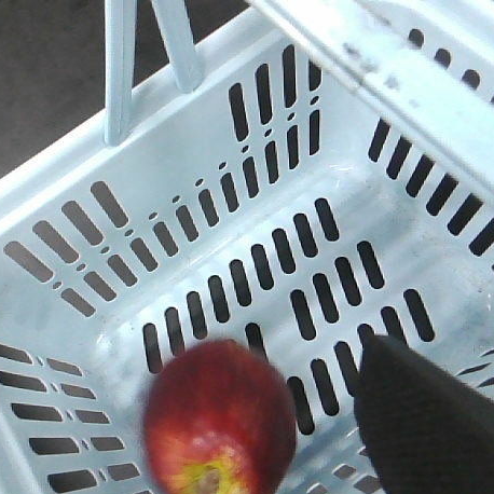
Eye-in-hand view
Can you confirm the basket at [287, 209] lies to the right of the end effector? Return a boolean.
True

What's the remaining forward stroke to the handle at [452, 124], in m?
Counting only the direction the gripper points, the handle at [452, 124] is ahead of the jaw tips by 0.029 m.

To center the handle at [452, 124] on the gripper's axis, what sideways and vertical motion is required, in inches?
Aligning the claw with the handle at [452, 124] in the tool frame takes 2.6 in to the right and 2.0 in up.

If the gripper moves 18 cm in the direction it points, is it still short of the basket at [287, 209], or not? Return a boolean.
True

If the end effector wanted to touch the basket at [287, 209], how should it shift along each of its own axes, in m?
The fingertips will meet the basket at [287, 209] after a gripper-frame move of 0.077 m to the right, 0.040 m down and 0.246 m forward.

